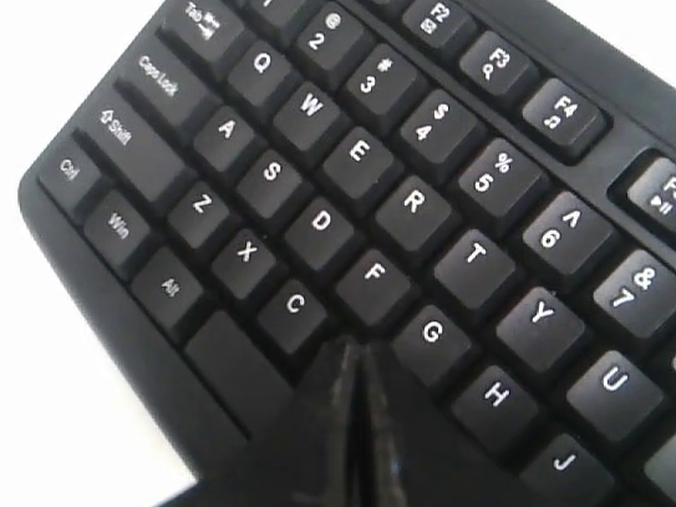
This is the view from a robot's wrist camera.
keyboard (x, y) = (328, 160)
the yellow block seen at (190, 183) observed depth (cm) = Not in frame.
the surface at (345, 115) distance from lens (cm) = 15
